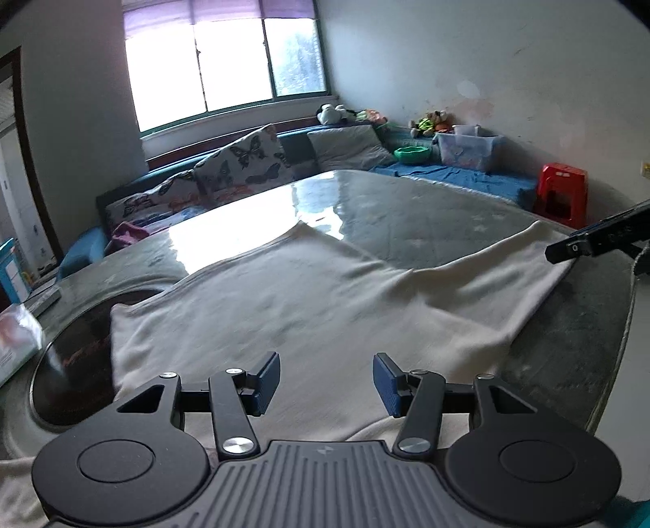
### Is point (493, 98) more than 400 centimetres from where the picture was taken? Yes or no?
no

### Is point (325, 222) more than 20 centimetres from where the picture was taken? Yes or no?
yes

### Is point (408, 37) more than 340 centimetres from where the picture was taken? Yes or no?
no

### Is point (265, 244) more than 80 centimetres from where the picture was taken? Yes or no?
no

### Is point (232, 199) more than 110 centimetres from where the picture was taken? Yes or no?
yes

